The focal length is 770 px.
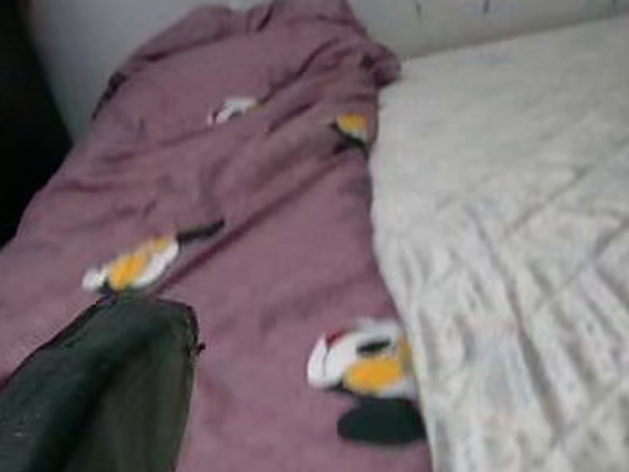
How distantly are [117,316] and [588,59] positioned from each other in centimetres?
110.4

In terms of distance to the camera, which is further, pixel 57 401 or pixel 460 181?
pixel 460 181

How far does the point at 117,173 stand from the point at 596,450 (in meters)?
0.721

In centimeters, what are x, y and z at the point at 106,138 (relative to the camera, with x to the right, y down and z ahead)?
(-27.8, -13.1, 108.3)

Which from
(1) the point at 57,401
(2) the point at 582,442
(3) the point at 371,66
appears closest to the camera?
(1) the point at 57,401

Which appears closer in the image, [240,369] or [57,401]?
[57,401]

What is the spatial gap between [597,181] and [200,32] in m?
0.792

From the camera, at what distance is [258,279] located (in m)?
0.627

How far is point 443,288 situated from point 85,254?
0.382 metres

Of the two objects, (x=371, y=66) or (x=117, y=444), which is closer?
(x=117, y=444)

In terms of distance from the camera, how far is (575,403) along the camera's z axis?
43.0cm

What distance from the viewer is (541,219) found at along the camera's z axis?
0.655m

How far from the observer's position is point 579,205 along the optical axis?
2.165 ft

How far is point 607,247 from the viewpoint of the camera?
58.3cm

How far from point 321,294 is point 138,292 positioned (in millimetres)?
189

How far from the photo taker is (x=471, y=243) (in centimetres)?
64.8

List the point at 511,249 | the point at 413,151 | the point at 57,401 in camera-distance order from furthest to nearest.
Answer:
1. the point at 413,151
2. the point at 511,249
3. the point at 57,401

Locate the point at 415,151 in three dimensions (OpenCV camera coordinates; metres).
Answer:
(0.119, -0.098, 0.889)

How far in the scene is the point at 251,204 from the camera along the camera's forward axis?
0.779m

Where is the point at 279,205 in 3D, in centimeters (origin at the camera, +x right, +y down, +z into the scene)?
(-3.2, -2.9, 76.7)

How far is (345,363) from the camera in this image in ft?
1.626

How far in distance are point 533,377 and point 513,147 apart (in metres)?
0.416

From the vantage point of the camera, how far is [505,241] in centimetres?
63.6
